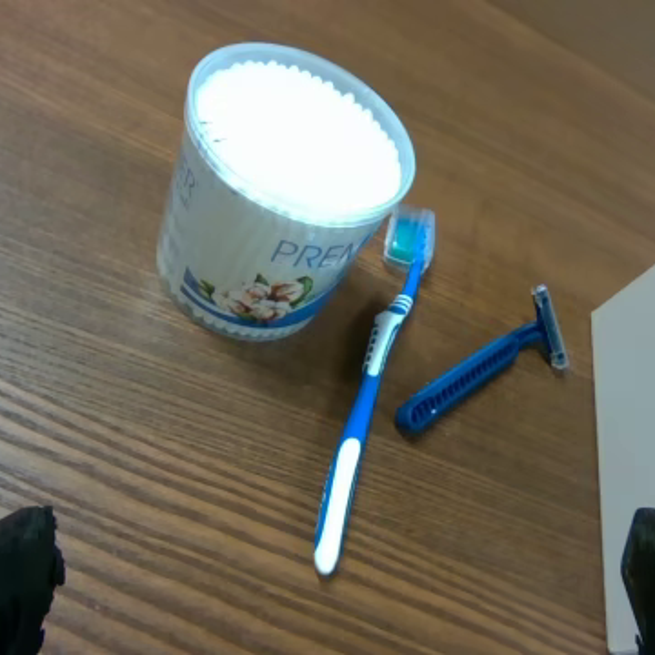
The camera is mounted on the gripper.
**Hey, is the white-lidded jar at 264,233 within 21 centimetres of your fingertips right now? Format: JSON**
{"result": true}

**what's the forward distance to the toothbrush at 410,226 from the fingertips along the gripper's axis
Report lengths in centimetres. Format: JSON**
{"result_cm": 22.8}

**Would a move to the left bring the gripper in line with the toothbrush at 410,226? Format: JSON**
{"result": false}

